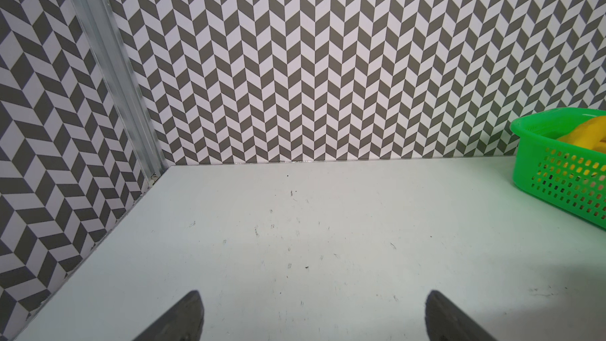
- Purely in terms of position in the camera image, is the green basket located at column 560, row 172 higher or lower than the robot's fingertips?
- higher
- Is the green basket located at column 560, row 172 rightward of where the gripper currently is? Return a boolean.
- true
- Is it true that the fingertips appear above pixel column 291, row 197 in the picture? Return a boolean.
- false
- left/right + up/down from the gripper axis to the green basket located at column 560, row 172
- right 37.3cm, then down 5.6cm
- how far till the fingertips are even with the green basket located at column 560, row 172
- 23.3cm
